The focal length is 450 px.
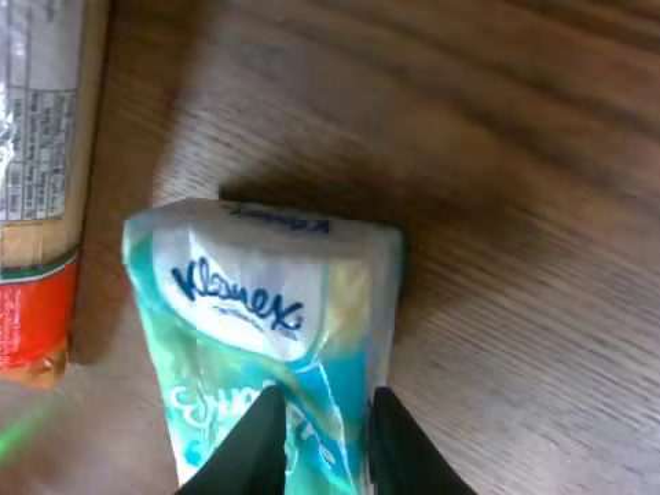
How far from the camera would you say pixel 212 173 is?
0.351 ft

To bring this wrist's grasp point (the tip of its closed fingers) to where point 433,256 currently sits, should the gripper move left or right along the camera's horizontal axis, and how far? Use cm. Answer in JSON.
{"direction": "right", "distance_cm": 2.3}

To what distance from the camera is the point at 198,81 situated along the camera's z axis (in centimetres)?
9.8

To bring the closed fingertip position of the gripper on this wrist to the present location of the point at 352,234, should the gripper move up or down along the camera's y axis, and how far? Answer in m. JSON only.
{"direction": "up", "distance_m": 0.037}

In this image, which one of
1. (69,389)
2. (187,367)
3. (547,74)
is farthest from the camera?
(69,389)

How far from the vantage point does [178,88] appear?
0.332ft

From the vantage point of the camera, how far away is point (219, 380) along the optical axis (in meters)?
0.09

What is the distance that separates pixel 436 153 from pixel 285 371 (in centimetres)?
5.0

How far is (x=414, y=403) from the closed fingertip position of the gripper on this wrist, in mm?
28

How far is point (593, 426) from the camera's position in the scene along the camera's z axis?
0.09m

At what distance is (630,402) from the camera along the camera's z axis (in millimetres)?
89

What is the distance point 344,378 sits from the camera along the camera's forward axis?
0.269ft

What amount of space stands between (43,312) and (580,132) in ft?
0.46

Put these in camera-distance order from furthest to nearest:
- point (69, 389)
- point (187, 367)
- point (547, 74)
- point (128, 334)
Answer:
point (69, 389)
point (128, 334)
point (187, 367)
point (547, 74)

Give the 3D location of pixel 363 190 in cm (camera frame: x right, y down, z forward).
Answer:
(0.7, -1.2, 9.3)

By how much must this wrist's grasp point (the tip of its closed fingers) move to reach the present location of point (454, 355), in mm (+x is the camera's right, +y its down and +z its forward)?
(29, -10, 6)

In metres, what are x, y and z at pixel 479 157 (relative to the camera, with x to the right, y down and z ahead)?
(0.027, -0.017, 0.082)

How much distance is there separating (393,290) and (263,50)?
0.06m

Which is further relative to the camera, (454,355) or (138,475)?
(138,475)

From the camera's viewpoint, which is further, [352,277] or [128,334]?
[128,334]

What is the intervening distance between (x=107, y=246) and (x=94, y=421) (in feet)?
0.29

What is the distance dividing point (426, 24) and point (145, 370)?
0.442 ft

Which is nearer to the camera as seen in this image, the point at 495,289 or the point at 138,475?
the point at 495,289

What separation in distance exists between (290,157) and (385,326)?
42 millimetres

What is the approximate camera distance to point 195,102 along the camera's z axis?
3.96 inches

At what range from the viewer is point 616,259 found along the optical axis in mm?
79

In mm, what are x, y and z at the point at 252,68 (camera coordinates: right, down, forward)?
(-16, -37, 92)
